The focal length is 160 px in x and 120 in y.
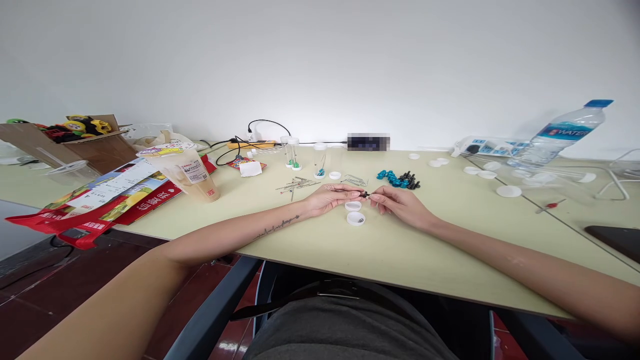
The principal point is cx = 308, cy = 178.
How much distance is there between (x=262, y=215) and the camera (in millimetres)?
281

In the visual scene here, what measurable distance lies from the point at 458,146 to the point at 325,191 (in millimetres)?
598

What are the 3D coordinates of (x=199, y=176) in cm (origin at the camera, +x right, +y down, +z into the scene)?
(-23.0, -0.6, 33.3)

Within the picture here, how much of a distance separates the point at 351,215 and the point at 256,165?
37.7cm

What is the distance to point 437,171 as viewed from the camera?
1.580 ft

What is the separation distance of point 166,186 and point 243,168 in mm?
208

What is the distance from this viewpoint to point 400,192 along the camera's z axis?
0.290 metres

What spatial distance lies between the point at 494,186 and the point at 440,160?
16.6 cm

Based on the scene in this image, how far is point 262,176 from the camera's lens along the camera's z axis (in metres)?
0.488

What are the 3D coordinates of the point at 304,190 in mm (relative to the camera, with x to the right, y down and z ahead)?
(-11, 42, 423)

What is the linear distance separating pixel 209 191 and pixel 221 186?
0.274 feet

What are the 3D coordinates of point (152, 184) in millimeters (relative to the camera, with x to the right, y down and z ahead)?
(-373, 19, 377)

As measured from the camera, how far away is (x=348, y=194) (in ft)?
1.041

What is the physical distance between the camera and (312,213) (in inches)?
12.38

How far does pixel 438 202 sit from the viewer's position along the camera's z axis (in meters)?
0.363

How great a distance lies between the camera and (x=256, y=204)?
15.02 inches

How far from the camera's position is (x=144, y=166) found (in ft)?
1.368

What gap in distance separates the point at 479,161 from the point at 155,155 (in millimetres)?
882
